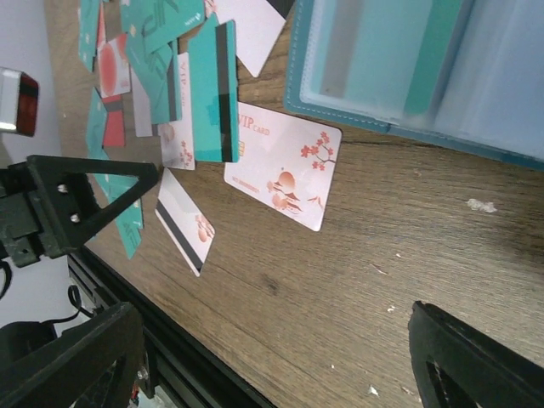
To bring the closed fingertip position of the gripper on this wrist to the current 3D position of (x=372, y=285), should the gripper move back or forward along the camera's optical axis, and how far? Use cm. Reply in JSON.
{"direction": "forward", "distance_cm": 6.0}

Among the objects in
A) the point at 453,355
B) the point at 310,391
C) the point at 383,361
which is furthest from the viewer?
the point at 310,391

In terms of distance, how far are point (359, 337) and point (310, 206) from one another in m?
0.070

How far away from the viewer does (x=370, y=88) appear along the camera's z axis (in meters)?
0.129

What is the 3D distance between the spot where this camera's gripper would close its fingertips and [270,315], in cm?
12.4

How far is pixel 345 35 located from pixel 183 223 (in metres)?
0.199

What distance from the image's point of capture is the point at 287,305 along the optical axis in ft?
0.658

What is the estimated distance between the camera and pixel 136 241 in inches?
14.43

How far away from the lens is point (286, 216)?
0.624 feet

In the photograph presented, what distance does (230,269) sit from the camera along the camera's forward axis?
240 millimetres

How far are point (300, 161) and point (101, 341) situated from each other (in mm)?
126

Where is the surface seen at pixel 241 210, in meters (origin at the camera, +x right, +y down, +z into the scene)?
(-0.019, 0.004, 0.220)

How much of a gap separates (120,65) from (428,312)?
353 millimetres

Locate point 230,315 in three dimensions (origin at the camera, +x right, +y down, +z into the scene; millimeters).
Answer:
(-30, 84, 249)

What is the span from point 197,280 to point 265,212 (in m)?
0.112

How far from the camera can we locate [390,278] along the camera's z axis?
14.8 centimetres

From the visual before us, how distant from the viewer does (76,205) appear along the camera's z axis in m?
0.224

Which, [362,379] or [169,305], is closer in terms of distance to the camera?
[362,379]

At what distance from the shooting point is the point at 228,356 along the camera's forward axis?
26.0 centimetres

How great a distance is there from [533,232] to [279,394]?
181mm

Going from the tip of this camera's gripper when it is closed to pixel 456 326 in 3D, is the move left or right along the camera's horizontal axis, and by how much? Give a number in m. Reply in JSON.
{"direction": "right", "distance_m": 0.042}

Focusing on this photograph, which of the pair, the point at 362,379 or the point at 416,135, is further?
the point at 362,379

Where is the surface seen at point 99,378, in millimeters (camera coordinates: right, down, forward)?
(-43, 44, 83)

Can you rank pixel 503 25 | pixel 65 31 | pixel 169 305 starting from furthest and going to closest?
pixel 65 31, pixel 169 305, pixel 503 25

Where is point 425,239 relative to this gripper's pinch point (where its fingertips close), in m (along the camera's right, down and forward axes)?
(0.061, -0.020, 0.039)

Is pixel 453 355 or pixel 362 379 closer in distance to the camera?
pixel 453 355

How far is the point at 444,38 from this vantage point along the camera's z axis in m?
0.109
